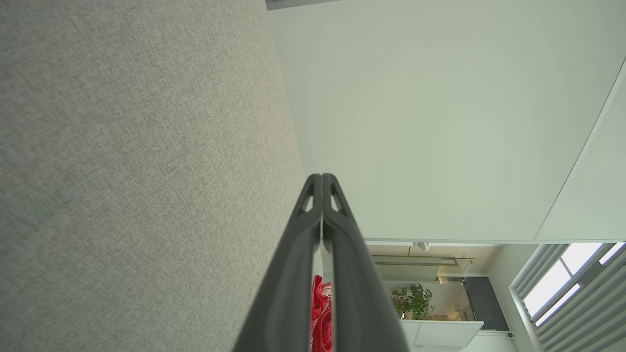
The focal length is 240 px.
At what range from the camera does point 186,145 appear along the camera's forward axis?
0.169 m

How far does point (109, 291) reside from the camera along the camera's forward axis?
0.126m

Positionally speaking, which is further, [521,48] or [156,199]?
[521,48]

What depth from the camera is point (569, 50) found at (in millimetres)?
575

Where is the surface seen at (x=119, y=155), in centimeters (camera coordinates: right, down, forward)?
(-10.6, -0.7, 12.7)

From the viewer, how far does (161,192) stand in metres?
0.151

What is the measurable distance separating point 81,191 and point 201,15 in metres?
0.152

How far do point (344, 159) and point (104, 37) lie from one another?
2.339 ft

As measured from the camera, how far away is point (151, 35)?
14.2 centimetres

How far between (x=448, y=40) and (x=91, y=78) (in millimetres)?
718

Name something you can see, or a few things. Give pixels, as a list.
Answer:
- window (563,284)
- red garment (321,318)
- potted plant (413,300)

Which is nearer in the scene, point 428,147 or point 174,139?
point 174,139

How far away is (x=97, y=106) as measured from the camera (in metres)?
0.116

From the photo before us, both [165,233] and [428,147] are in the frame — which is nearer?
[165,233]

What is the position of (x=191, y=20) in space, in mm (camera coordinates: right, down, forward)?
(-91, -110, 173)

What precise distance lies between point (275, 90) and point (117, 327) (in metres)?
0.284

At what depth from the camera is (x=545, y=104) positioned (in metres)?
0.645

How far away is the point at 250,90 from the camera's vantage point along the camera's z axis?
0.255 m
